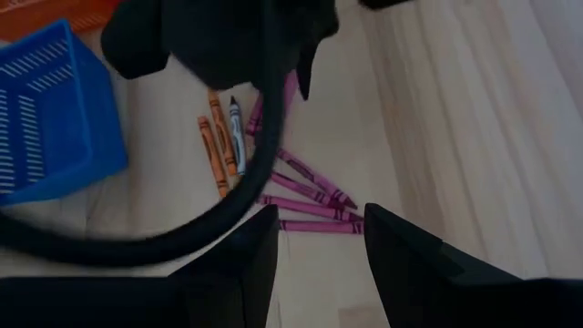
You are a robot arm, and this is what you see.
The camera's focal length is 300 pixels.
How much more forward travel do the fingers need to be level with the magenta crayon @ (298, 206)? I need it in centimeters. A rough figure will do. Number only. 12
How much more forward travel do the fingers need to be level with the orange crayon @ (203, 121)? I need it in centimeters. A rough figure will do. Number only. 18
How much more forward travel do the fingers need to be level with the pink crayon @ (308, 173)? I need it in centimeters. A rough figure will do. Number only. 14
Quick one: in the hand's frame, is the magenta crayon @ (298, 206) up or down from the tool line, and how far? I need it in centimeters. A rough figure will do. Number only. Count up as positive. -6
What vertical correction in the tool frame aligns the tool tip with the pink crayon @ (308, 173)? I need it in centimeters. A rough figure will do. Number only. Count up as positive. -4
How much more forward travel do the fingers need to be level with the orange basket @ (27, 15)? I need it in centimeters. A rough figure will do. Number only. 25
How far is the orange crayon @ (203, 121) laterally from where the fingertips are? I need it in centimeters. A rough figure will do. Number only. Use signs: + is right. -10
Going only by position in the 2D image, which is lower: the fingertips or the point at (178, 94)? the fingertips
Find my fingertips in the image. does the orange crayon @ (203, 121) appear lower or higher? higher
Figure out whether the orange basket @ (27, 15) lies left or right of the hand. left
